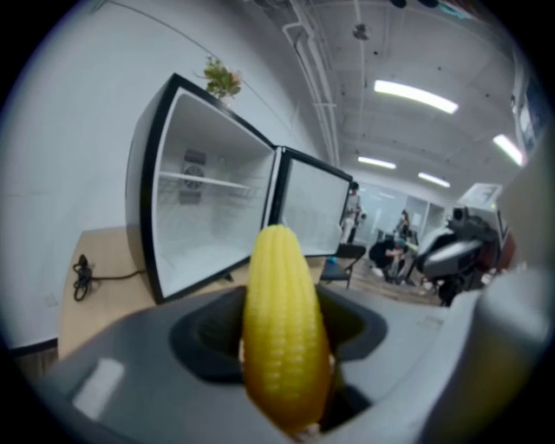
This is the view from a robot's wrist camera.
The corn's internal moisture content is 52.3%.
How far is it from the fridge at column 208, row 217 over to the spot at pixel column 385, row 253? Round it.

3.3 m

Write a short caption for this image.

Gripper holding corn by an open fridge

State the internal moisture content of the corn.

52.3%

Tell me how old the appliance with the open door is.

I can't tell its age from the photo.

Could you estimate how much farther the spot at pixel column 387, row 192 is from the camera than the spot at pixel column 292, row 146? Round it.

1.7 m

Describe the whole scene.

A gripper holds a yellow ear of corn in front of an open, empty-looking mini fridge with a dark exterior and white interior, standing on a light wooden surface. A plant sits on top of the fridge, and a coiled black cord lies beside it. In the background are people, a dark chair and other equipment in a room with white walls and bright ceiling lights.

